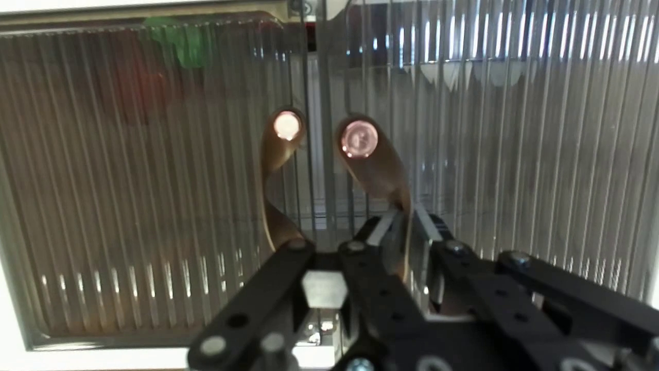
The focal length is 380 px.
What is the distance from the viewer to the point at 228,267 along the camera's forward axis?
9.96 inches

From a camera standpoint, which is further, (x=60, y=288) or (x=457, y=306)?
(x=60, y=288)

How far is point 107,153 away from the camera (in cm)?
23.9

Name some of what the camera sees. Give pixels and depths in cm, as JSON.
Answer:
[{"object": "flush door", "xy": [154, 180], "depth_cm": 24.1}]

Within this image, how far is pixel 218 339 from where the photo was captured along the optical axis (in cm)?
8.5

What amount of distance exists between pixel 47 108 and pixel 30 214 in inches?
2.89

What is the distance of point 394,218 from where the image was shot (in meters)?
0.151

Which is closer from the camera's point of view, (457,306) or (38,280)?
(457,306)

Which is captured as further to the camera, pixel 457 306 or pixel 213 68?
pixel 213 68

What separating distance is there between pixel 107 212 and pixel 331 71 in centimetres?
17.2

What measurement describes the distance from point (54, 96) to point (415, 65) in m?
0.218

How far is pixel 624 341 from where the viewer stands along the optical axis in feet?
0.313

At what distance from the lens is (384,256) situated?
126 mm

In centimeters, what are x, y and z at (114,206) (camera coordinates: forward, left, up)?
(24.7, 14.1, -1.3)

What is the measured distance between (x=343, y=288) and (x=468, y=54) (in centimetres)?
16.8

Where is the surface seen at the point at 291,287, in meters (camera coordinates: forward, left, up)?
(0.103, 0.011, -0.027)

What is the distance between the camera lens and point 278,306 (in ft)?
0.316

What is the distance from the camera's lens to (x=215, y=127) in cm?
23.1
